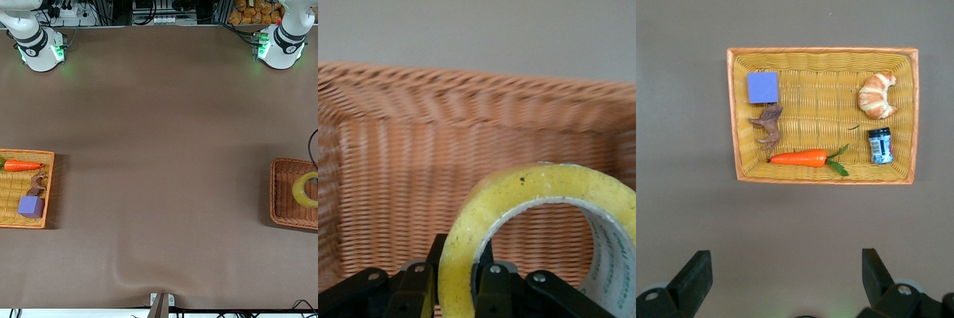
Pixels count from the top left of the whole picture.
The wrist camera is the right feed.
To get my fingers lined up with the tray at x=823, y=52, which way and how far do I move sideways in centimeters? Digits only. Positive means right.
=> +5.2
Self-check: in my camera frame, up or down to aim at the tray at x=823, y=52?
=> up
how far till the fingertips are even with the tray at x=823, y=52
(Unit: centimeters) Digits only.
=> 37.8
